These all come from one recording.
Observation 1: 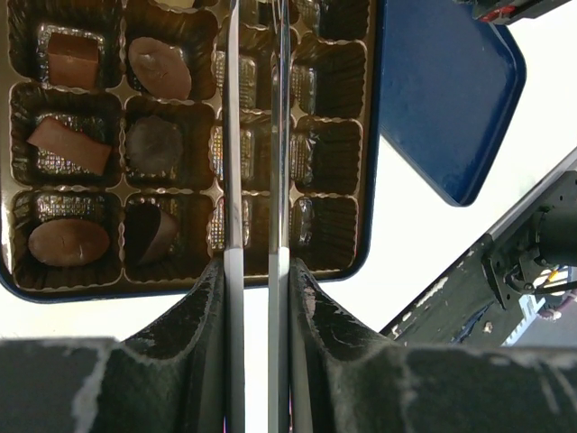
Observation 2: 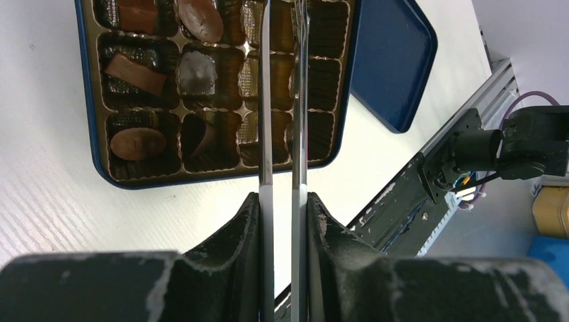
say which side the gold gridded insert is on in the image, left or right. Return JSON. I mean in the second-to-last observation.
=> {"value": "left"}
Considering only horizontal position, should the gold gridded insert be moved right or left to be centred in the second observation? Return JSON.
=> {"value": "right"}
